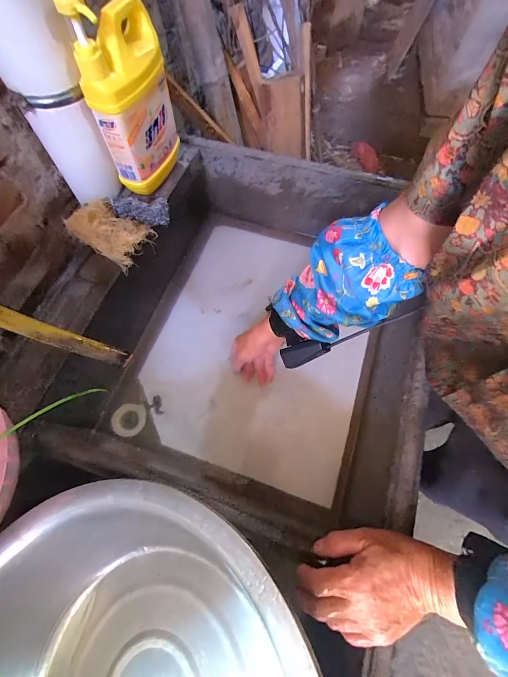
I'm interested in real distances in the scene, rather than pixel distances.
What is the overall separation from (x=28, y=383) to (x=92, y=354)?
139 mm

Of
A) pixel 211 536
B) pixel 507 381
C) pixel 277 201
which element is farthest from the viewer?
pixel 277 201

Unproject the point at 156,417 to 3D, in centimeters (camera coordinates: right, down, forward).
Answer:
(-17.5, 14.0, 55.4)

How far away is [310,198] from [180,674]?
73.1cm

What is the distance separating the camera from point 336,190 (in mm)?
591

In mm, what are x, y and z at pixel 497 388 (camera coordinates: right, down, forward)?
(161, 33, 205)

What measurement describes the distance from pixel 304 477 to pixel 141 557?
0.258 m

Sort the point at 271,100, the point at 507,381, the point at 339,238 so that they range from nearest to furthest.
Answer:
the point at 507,381 < the point at 339,238 < the point at 271,100

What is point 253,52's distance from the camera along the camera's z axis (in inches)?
33.71

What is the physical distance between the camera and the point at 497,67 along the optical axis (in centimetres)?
17.4

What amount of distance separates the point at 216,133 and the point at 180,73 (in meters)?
0.243

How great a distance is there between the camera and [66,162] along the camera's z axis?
50.9 centimetres

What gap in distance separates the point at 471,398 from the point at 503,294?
0.322 feet

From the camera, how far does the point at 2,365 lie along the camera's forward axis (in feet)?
1.359

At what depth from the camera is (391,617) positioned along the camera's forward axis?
0.285 m

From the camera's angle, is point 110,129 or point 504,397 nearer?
point 504,397

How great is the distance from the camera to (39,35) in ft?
1.183

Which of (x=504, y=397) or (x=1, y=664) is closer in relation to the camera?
(x=504, y=397)

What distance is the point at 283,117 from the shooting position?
911 mm

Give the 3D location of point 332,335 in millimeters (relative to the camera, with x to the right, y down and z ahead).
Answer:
(107, -4, 425)

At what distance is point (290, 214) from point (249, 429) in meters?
0.456

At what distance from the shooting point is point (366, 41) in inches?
79.37

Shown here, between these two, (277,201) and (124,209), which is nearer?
(124,209)
